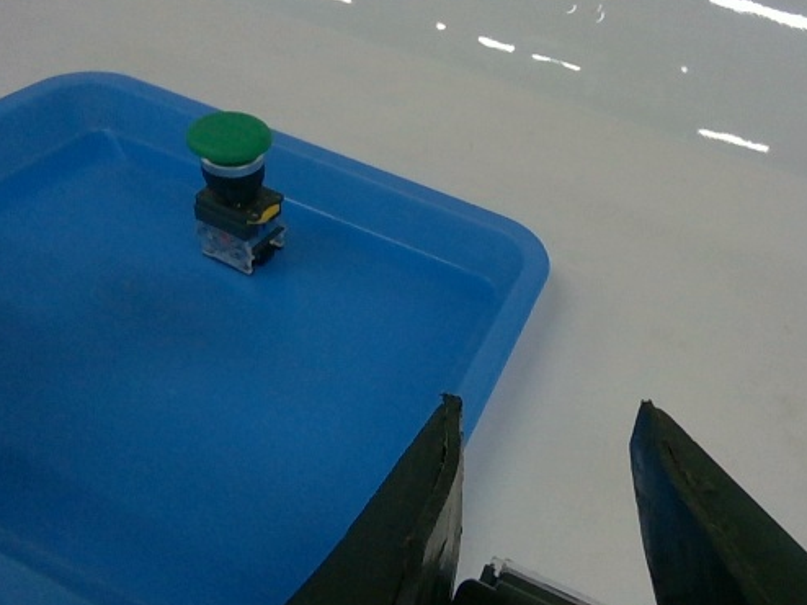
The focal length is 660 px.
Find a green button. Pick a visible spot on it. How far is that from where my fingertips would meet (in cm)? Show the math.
Where the fingertips would meet: at (544, 426), depth ≈ 10.1 cm
Green button: at (224, 136), depth ≈ 30.2 cm
Ahead = object depth − fingertip depth = 30.2 − 10.1 = 20.1 cm
Right of the fingertips ≈ -13.0 cm
Down from the fingertips ≈ -8.8 cm
Total distance = √(ahead² + right² + down²) = √(20.1² + (-13.0)² + (-8.8)²) = 25.5 cm
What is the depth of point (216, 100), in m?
0.464
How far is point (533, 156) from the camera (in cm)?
47.9
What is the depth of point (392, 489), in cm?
7.9
